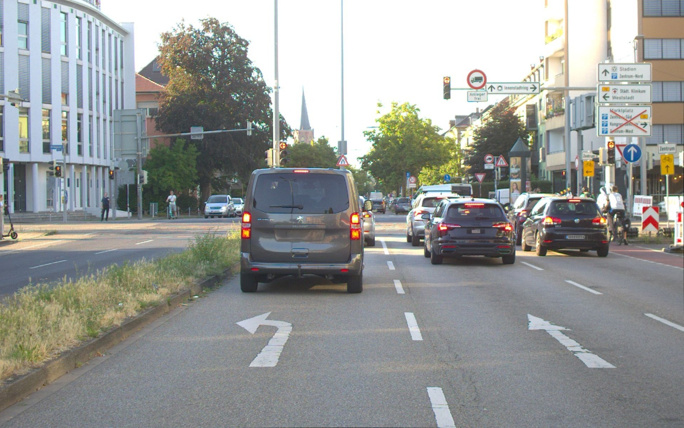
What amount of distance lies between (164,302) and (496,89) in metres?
30.4

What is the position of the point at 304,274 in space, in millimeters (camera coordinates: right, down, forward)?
(-514, 943, 17879)

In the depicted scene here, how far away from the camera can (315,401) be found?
8.92m

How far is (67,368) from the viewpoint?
10.0 metres

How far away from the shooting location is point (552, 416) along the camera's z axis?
332 inches

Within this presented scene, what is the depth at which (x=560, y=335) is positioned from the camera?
521 inches

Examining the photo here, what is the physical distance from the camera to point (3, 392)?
8477mm

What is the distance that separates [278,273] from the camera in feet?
57.9

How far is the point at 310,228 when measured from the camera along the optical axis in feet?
58.0

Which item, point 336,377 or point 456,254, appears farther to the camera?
point 456,254

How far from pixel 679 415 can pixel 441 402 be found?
65.7 inches

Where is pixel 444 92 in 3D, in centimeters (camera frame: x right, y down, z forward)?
(375, -418, 4396)

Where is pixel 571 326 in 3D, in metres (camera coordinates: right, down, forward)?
(2.67, 1.34, 14.09)

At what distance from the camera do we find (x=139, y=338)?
42.0 ft

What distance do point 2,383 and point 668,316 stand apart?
9307 mm

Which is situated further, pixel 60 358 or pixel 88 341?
pixel 88 341

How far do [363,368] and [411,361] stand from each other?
0.57m

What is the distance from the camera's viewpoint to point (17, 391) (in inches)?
341

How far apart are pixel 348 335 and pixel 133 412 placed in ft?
16.2

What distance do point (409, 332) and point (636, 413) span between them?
5.03m

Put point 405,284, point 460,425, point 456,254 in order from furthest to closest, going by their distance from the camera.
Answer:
point 456,254
point 405,284
point 460,425

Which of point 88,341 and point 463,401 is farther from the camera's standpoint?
point 88,341

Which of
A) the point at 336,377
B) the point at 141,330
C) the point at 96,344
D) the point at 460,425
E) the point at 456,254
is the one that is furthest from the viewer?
the point at 456,254
